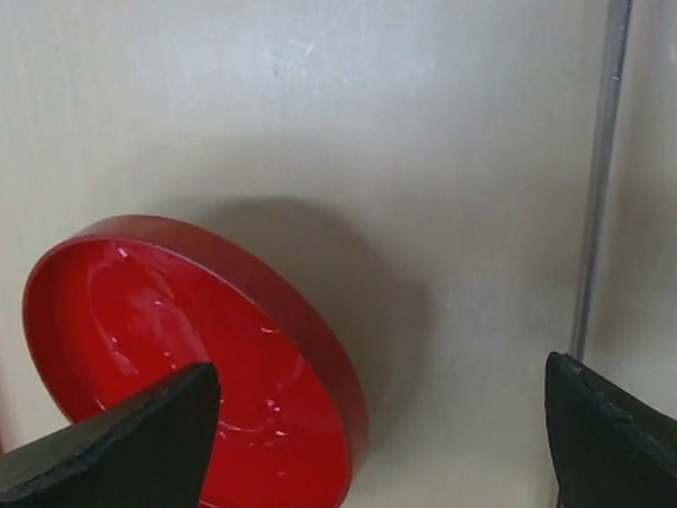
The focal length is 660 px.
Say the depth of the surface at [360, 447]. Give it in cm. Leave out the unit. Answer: 18.1
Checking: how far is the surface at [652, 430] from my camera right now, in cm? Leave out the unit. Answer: 9.2
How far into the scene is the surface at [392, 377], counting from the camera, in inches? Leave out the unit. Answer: 8.2
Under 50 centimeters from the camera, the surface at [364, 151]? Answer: Yes.
